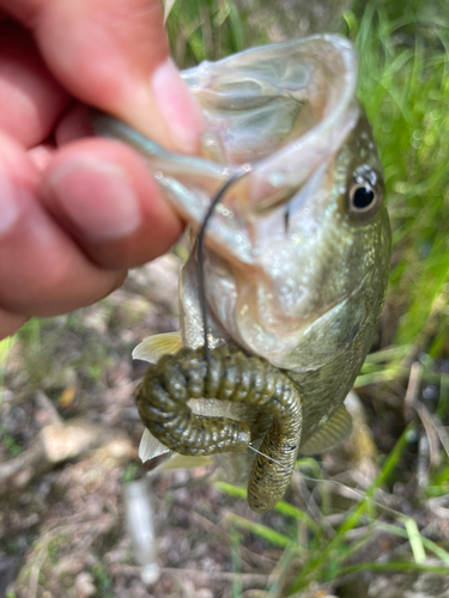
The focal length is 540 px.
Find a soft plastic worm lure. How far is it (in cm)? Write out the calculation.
Position in the image: (222, 431)
Edges: (150, 366), (296, 457)
Size in pixels = √((296 − 150)² + (457 − 366)²) = 172 px
True size ≈ 4.2 cm
Distance from the camera = focal length × true size ÷ size in pixels = 540 × 4.2 ÷ 172 = 13.2 cm
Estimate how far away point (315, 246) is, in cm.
13.6
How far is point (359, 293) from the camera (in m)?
0.149
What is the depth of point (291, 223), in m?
0.133
